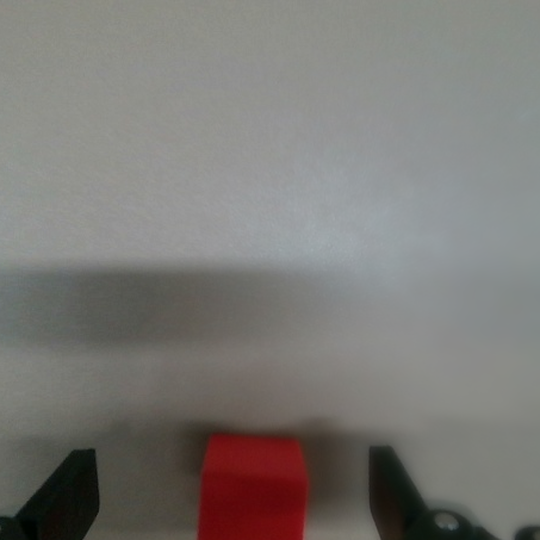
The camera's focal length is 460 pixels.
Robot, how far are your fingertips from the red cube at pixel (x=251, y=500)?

21 mm

